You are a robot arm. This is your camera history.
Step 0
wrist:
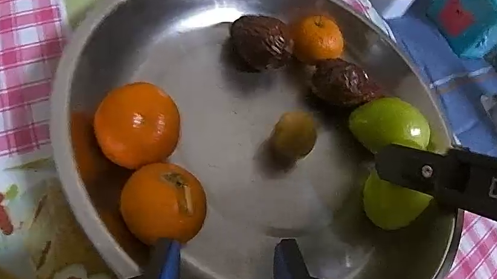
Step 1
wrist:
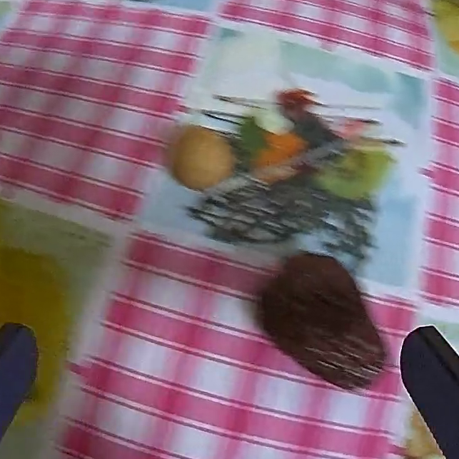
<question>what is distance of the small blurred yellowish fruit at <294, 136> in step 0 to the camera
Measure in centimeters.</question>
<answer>19.6 cm.</answer>
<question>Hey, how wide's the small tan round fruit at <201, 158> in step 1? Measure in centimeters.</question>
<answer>2.8 cm.</answer>
